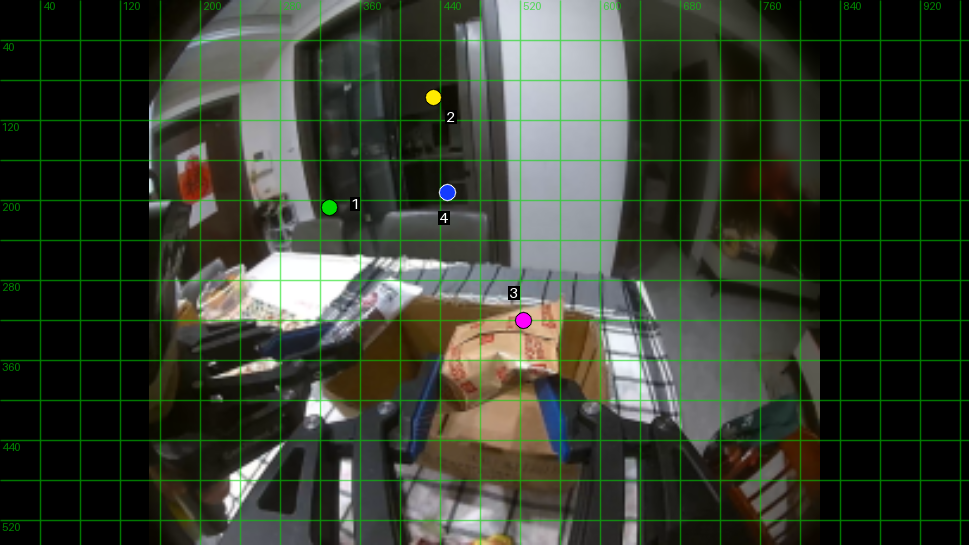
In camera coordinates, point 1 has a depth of 176.7 cm.
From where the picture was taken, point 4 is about 333.8 cm away.
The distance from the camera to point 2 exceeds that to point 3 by 266.3 cm.
